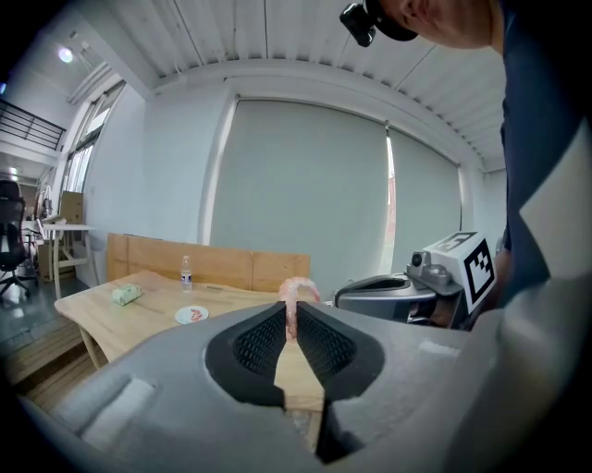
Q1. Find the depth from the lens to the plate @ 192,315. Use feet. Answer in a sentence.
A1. From the lens, the plate @ 192,315 is about 1.7 ft away.

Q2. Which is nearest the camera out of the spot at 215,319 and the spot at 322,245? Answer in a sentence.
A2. Comparing the spot at 215,319 and the spot at 322,245, the smaller distance from the camera belongs to the spot at 215,319.

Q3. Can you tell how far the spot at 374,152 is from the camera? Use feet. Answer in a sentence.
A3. The camera depth at the spot at 374,152 is 4.4 ft.

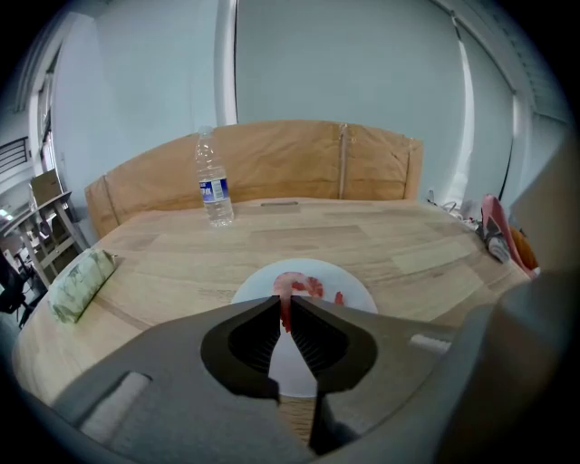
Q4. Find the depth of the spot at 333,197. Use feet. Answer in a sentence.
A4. From the lens, the spot at 333,197 is about 1.7 ft away.

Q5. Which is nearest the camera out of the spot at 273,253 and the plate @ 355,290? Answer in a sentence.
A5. Comparing the spot at 273,253 and the plate @ 355,290, the smaller distance from the camera belongs to the plate @ 355,290.

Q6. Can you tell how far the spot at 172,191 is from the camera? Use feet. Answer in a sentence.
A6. The camera depth at the spot at 172,191 is 1.5 ft.

